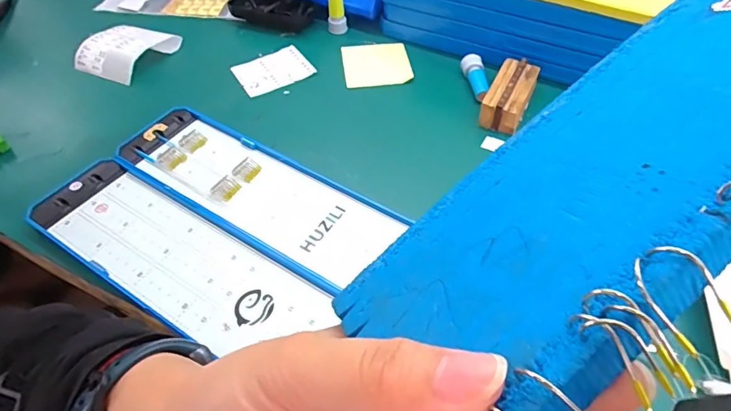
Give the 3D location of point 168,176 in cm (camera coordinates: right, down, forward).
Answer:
(-18.4, -2.9, 45.3)

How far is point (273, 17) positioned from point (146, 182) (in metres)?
0.29

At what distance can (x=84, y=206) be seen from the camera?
437mm

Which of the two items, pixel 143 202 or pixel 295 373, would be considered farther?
pixel 143 202

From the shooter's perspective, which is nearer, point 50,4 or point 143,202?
point 143,202

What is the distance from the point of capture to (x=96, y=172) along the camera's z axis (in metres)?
0.45

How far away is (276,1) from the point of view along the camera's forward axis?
0.61 m

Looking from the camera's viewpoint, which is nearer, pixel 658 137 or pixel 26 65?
pixel 658 137

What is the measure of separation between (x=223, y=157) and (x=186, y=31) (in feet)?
0.87

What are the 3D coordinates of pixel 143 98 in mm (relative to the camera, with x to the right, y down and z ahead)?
(-258, -126, 556)

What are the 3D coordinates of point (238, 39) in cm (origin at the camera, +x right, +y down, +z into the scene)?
(-16.4, -21.7, 60.9)

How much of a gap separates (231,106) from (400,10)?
246 millimetres

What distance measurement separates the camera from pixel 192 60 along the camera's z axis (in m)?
0.58

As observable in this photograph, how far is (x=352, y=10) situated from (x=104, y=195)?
1.225ft

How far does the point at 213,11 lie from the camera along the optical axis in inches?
25.45

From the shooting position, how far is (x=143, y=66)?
1.837 feet

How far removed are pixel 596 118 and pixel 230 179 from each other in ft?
1.18

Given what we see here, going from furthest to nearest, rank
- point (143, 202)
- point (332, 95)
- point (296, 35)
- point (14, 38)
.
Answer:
point (14, 38) → point (296, 35) → point (332, 95) → point (143, 202)

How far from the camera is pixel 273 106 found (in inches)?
20.61

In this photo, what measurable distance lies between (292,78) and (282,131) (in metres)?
0.09

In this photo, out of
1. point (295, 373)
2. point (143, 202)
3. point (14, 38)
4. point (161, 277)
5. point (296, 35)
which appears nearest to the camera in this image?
point (295, 373)

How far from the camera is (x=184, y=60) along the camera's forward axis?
1.885 ft

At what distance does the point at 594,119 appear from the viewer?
0.15 meters
